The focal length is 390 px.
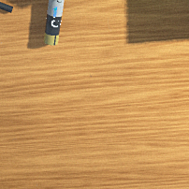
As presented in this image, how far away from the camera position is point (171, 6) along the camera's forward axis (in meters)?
0.386

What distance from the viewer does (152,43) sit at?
404 mm

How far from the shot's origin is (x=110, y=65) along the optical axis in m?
0.414

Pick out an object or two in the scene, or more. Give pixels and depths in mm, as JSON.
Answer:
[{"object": "battery", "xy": [53, 17], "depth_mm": 373}]

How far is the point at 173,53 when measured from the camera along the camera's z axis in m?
0.410

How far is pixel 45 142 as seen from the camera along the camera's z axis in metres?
0.462
